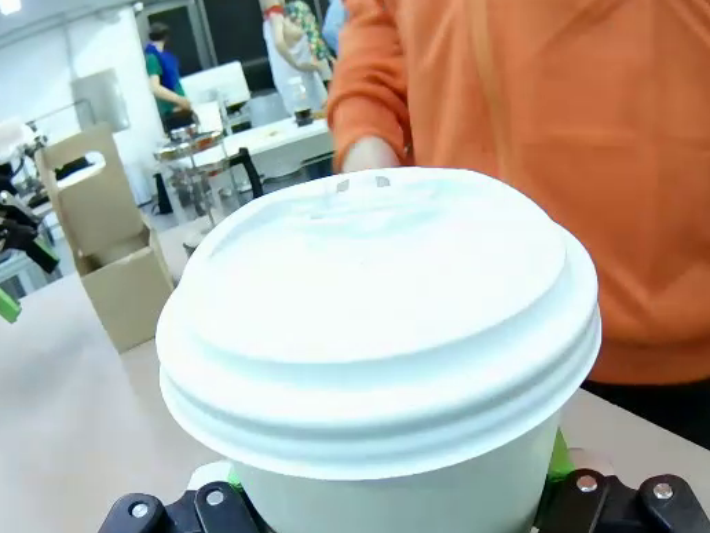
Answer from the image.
Question: Give me the depth of pixel x=322, y=467.
Answer: 0.067 m

Question: What's farther from the viewpoint: pixel x=289, y=430 or pixel x=18, y=340?
Answer: pixel x=18, y=340

Question: Pick the nearer of pixel x=125, y=199 and pixel x=121, y=110.
Answer: pixel x=125, y=199

